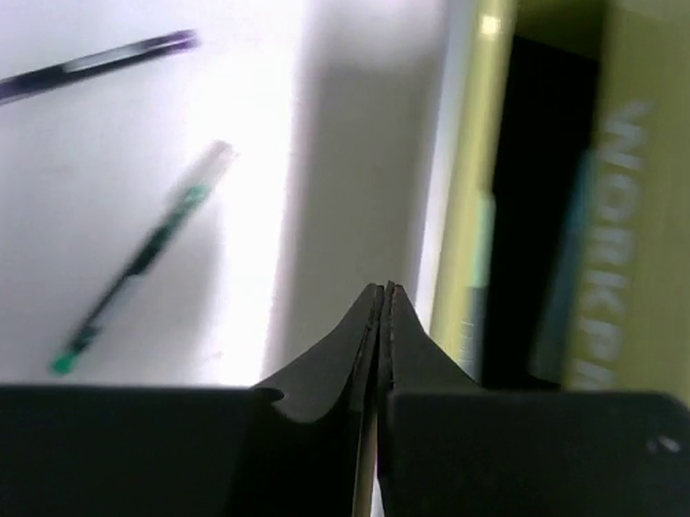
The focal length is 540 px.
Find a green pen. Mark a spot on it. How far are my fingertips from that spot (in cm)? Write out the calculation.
Where the fingertips would meet: pixel (385, 298), depth: about 14.9 cm
Green pen: pixel (202, 181), depth: about 28.8 cm
Forward = object depth - fingertip depth = 28.8 - 14.9 = 13.9 cm
Right of the fingertips: about -10.4 cm
Down from the fingertips: about -4.7 cm
Total distance = sqrt(forward^2 + right^2 + down^2) = sqrt(13.9^2 + (-10.4)^2 + (-4.7)^2) = 18.0 cm
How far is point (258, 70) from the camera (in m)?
0.298
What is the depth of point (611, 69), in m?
0.209
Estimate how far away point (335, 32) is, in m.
0.314
